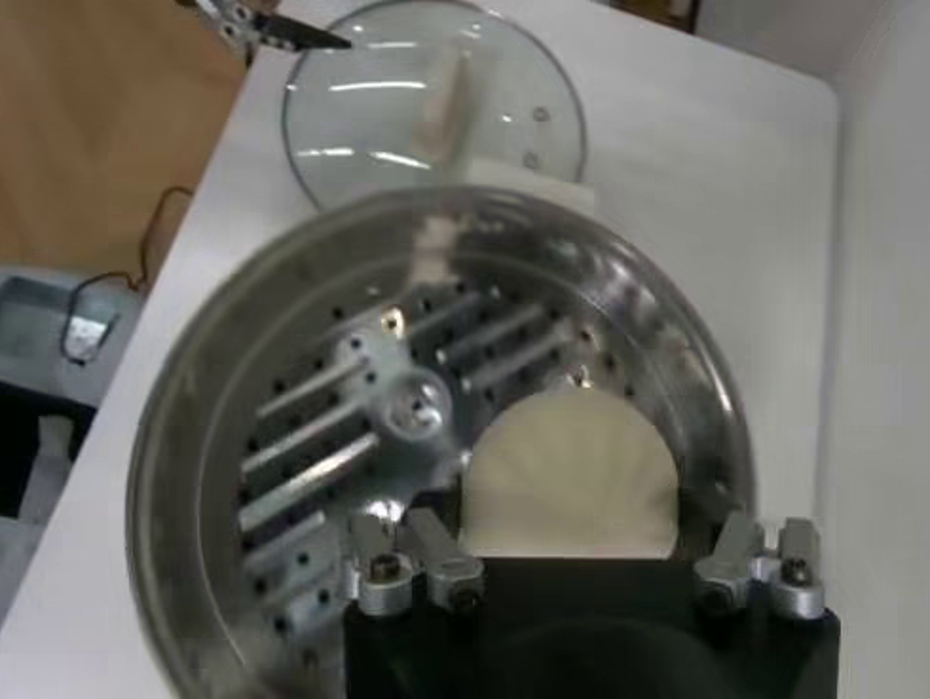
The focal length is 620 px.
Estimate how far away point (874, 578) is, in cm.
47.6
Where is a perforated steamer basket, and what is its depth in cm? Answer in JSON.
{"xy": [443, 302], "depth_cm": 39.2}
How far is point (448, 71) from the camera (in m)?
0.54
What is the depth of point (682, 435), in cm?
36.8
